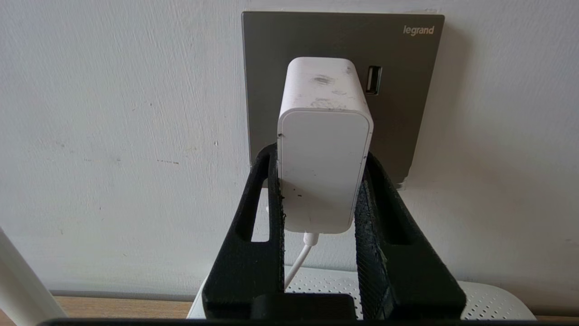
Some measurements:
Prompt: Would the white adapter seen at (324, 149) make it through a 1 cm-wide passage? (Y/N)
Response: N.

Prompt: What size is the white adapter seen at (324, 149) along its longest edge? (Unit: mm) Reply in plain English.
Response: Based on the photo, the length of the white adapter seen at (324, 149) is estimated at 74 mm.

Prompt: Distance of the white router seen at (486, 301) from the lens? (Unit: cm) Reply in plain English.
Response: In camera coordinates, the white router seen at (486, 301) has a depth of 18.2 cm.

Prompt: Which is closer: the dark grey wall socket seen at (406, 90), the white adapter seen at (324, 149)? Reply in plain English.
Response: Comparing the dark grey wall socket seen at (406, 90) and the white adapter seen at (324, 149), the smaller distance from the camera belongs to the white adapter.

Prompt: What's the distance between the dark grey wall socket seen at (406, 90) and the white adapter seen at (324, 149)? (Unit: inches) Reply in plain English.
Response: Measured point to point, the dark grey wall socket seen at (406, 90) and the white adapter seen at (324, 149) are 2.7 in apart.

